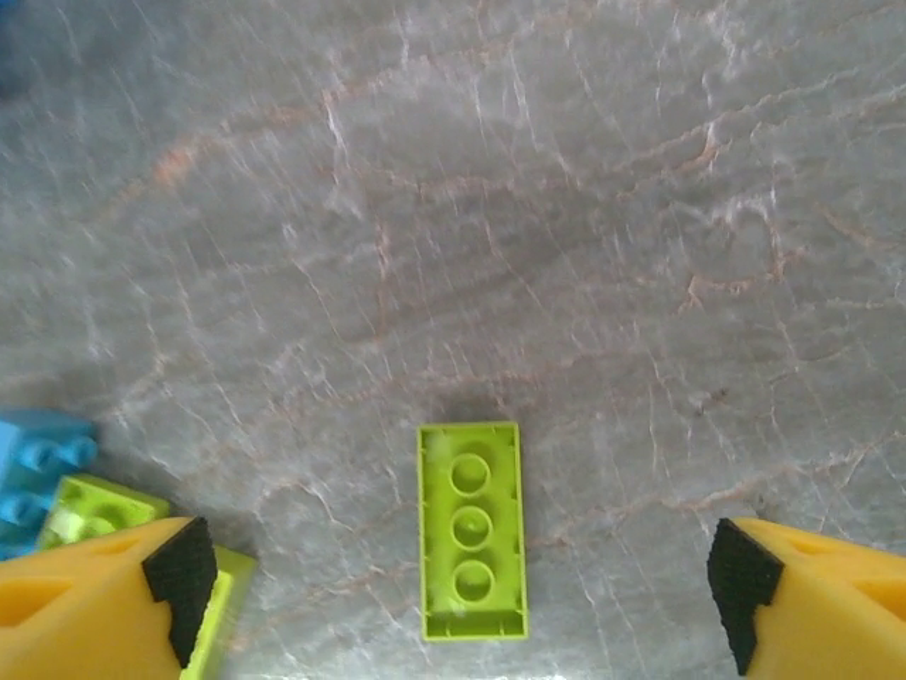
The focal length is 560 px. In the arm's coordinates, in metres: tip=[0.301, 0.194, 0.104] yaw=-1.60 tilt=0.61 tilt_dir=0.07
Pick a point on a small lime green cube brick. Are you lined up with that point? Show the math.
Small lime green cube brick: pixel (92, 506)
Where the gripper would land if lowered vertically: (479, 485)
Error right in the image ≈ -0.121 m
Error up in the image ≈ -0.007 m
Image right, in the arm's axes = (cos(yaw), sin(yaw)) = (cos(-1.60), sin(-1.60)) = (-0.029, -1.000)
Image up, in the arm's axes = (-sin(yaw), cos(yaw)) = (1.000, -0.029)
Move = error right * image right + error up * image up = -0.121 * (-0.029, -1.000) + (-0.007) * (1.000, -0.029) = (-0.003, 0.121) m
Goal = tip + move = (0.301, 0.194) + (-0.003, 0.121) = (0.298, 0.315) m
Length of the move = sqrt((-0.003)^2 + 0.121^2) = 0.121 m
Lined up (within 0.02 m)? 0.121 >= 0.02, so no
